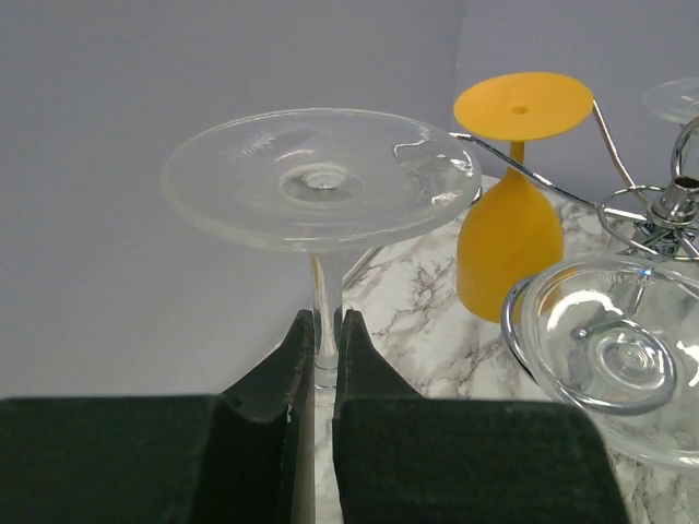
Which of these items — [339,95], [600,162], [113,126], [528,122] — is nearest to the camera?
[528,122]

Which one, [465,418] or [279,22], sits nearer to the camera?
[465,418]

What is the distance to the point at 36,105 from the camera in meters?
0.243

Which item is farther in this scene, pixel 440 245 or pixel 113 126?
pixel 440 245

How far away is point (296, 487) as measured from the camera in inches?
2.75

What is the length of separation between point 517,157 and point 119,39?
264 mm

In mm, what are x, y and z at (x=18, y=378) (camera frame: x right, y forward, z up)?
(-228, 288, -76)

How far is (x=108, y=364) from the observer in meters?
0.347

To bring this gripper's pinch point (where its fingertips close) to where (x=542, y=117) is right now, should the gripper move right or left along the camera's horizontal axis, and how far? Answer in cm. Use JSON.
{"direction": "right", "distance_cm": 10.8}

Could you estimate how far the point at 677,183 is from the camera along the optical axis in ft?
0.607

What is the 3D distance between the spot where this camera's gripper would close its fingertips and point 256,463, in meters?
0.099

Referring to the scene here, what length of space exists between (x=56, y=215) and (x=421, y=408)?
31.3 centimetres

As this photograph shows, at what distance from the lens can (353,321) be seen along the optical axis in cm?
13.4

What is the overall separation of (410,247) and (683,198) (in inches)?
20.12

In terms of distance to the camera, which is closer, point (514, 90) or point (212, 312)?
point (514, 90)

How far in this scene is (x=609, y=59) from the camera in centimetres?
65.9

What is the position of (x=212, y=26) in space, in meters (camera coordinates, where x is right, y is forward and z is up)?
(-0.107, 0.323, 0.183)

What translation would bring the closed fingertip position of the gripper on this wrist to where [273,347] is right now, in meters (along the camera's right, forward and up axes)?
(-0.097, 0.411, -0.086)

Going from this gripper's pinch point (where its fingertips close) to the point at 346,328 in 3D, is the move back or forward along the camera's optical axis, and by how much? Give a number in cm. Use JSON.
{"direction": "back", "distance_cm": 2.3}

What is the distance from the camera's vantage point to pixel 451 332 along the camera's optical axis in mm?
557

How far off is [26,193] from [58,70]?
0.246 ft

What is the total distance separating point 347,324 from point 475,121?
16.1 centimetres

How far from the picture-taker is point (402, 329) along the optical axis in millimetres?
566

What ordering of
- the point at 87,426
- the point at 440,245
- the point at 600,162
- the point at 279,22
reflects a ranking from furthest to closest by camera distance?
the point at 600,162
the point at 440,245
the point at 279,22
the point at 87,426

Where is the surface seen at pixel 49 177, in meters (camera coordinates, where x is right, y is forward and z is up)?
(-0.188, 0.262, 0.056)

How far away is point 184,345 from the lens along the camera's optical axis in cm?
41.6

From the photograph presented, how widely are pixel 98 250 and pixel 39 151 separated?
7.8 centimetres
